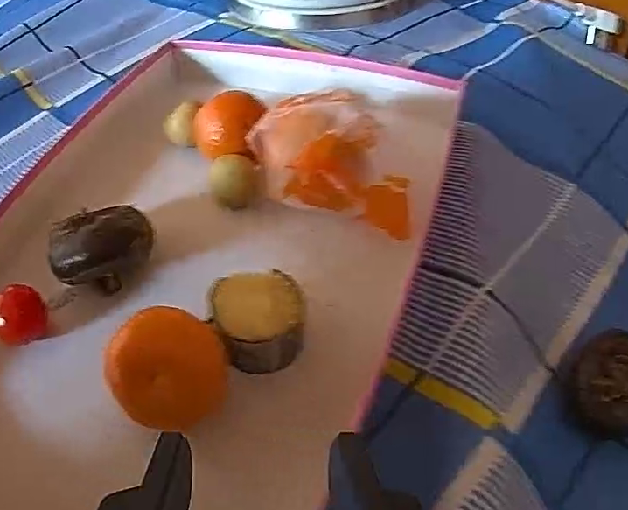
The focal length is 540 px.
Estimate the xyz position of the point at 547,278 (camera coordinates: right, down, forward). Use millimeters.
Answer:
(108, 9, 233)

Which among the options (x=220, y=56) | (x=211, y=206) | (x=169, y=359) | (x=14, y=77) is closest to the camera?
(x=169, y=359)

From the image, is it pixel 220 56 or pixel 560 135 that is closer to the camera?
pixel 560 135

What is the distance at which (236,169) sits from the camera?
243mm

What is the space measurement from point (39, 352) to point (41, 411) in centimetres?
2.9

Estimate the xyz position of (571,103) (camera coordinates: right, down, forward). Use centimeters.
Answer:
(17.2, -10.3, 32.0)

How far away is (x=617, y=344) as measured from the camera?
7.41 inches

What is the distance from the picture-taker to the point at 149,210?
257 mm

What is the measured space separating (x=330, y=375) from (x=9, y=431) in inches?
5.12

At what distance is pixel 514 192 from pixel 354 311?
4.60 inches

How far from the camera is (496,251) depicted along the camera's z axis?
23.4 cm

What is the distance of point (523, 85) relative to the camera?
319mm

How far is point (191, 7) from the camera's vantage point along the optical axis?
0.43 m

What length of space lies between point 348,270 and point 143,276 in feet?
0.30

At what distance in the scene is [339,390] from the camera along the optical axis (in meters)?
0.19

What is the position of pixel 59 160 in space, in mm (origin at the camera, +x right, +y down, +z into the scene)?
(-132, -52, 258)

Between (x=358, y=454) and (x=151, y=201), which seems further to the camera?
(x=151, y=201)

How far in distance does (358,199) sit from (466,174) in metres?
0.08

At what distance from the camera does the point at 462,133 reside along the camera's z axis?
0.959 feet

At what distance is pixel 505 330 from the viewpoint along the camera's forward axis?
20.0cm

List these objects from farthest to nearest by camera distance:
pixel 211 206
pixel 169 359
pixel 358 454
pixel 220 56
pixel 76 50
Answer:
pixel 76 50
pixel 220 56
pixel 211 206
pixel 169 359
pixel 358 454

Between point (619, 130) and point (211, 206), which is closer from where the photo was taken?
point (211, 206)

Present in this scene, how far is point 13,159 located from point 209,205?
0.15m
